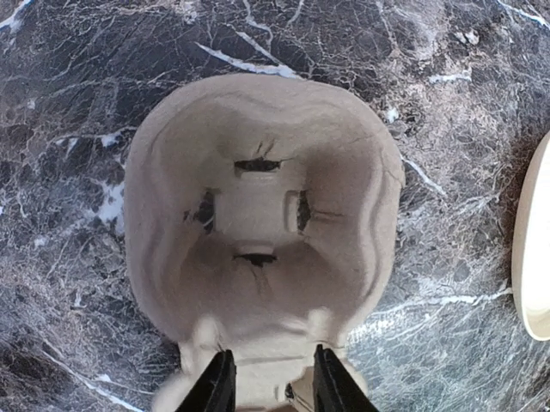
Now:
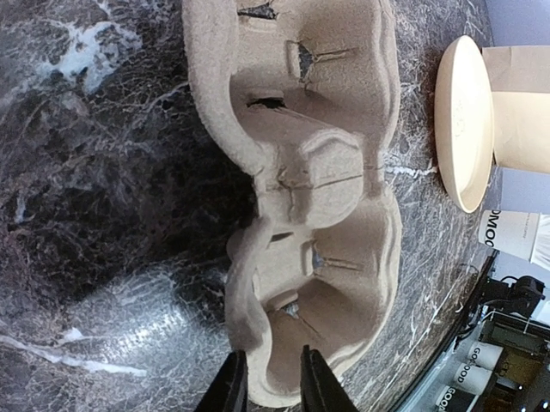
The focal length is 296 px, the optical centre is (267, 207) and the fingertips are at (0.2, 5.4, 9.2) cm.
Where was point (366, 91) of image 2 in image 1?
[350, 264]
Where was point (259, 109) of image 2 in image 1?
[240, 265]
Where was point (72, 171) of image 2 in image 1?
[109, 286]
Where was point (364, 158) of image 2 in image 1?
[324, 336]
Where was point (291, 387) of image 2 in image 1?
out of view
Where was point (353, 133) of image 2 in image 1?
[321, 308]
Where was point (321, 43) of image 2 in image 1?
[320, 199]
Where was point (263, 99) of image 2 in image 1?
[248, 254]
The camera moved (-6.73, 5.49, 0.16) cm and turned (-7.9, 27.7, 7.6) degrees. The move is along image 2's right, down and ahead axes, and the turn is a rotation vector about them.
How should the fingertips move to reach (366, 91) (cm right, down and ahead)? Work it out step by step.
Same point in image 1: (350, 264)
Lens distortion: noticeable, but triangulation still works here
With the camera's turn undone = (350, 264) rotated by (7.9, -27.7, -7.6) degrees = (208, 220)
Shift in x = 208 - 366 = -158 px
Pixels from centre = 208 - 267 = -59 px
Depth = (focal length × move right - pixels from centre × move ahead) / shift = (296 × (-6.73) - (-59) × 0.16) / (-158) = (-1992.08 - (-9.44)) / (-158) = -1982.64 / (-158) = 12.5 cm
Right of the camera ≈ 4.6 cm
Down from the camera ≈ -5.4 cm
Offset = (right, down, depth) - fingertips = (4.6, -5.4, 12.5) - (0.2, 5.4, 9.2) = (4.4, -10.8, 3.3) cm
Between the fingers? no
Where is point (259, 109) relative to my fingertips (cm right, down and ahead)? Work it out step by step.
Same point in image 1: (240, 265)
Lens distortion: small
With the camera's turn undone = (240, 265) rotated by (7.9, -27.7, -7.6) degrees = (85, 243)
Shift in x = 85 - 259 = -174 px
Pixels from centre = 85 - 267 = -182 px
Depth = (focal length × move right - pixels from centre × move ahead) / shift = (296 × (-6.73) - (-182) × 0.16) / (-174) = (-1992.08 - (-29.12)) / (-174) = -1962.96 / (-174) = 11.3 cm
Right of the camera ≈ -0.3 cm
Down from the camera ≈ -3.9 cm
Offset = (right, down, depth) - fingertips = (-0.3, -3.9, 11.3) - (0.2, 5.4, 9.2) = (-0.5, -9.3, 2.1) cm
Between the fingers? no
